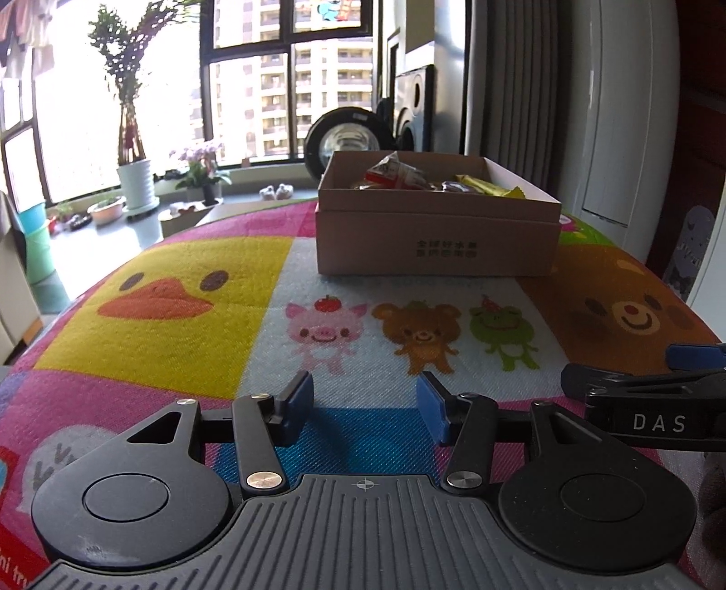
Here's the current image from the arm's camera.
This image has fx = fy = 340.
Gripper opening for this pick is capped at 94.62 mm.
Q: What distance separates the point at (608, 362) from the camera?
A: approximately 0.177 metres
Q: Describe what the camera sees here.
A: A black two-finger gripper faces an open box of packaged items on a colorful cartoon-print cloth, with plants and large windows behind.
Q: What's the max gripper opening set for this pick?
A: The gripper opening is capped at 94.62 mm.
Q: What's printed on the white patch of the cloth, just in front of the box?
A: Three cartoon animals: a pink pig, a brown bear and a green frog.
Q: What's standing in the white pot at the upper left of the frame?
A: a tall leafy plant
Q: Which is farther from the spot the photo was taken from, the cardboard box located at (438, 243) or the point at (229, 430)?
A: the cardboard box located at (438, 243)
